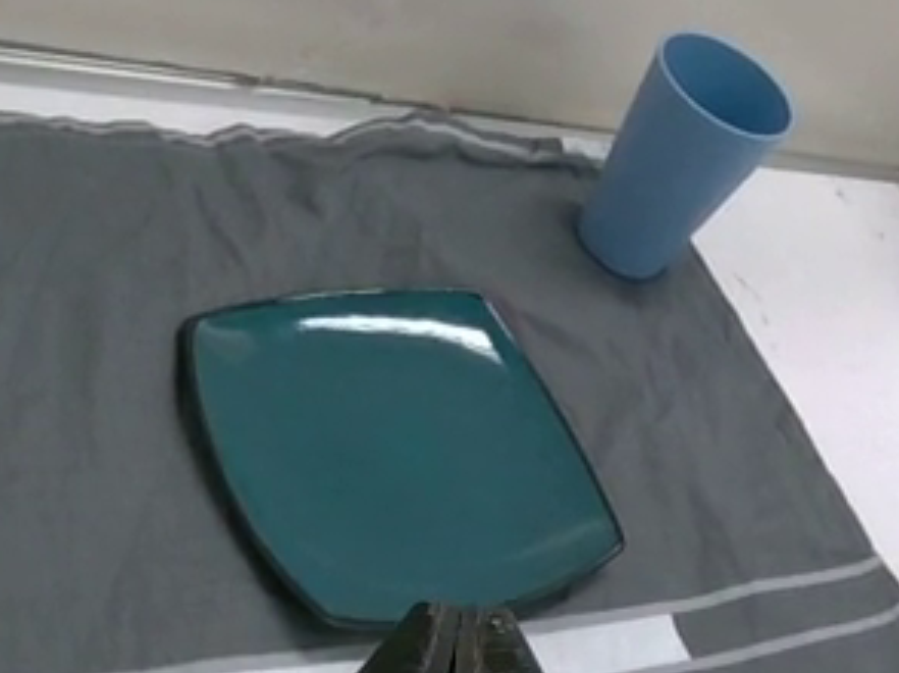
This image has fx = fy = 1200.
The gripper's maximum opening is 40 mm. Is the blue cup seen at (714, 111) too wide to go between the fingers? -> yes
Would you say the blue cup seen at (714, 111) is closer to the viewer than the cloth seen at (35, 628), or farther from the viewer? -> farther
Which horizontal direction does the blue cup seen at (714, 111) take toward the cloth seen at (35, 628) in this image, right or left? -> left
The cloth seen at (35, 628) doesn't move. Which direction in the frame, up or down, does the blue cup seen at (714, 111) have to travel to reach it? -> down
